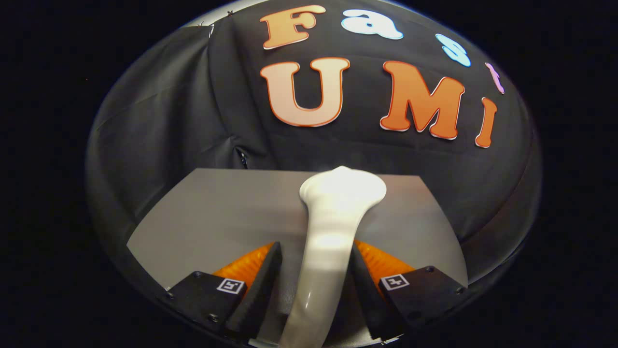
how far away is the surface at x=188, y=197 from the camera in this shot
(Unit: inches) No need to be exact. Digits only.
8
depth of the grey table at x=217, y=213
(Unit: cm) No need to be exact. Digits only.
17
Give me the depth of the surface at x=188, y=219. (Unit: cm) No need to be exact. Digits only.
16
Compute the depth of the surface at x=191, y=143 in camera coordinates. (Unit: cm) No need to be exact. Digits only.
52
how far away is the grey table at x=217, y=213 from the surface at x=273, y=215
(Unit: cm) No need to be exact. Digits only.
8
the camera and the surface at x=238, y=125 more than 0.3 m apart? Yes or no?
yes
